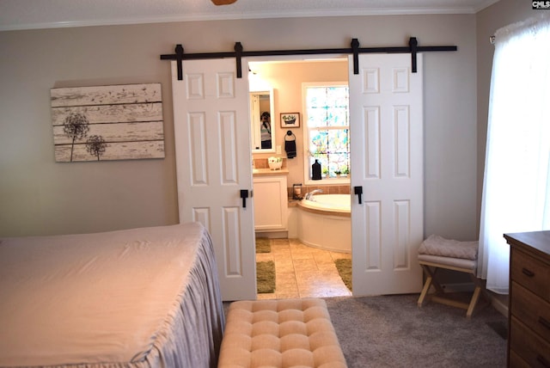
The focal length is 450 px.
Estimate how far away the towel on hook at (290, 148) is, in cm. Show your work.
Opposite edges: (289, 140), (291, 158)
Physical size ≈ 25.3 cm
Apparent size = √((291 − 289)² + (158 − 140)²) = 18 px
Distance from the camera = focal length × physical size ÷ apparent size = 450 × 25.3 ÷ 18 = 632.5 cm
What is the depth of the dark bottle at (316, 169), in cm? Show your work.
Opposite edges: (316, 159), (316, 180)
Physical size ≈ 29.9 cm
Apparent size = 180 − 159 = 21 px
Distance from the camera = focal length × physical size ÷ apparent size = 450 × 29.9 ÷ 21 = 640.7 cm
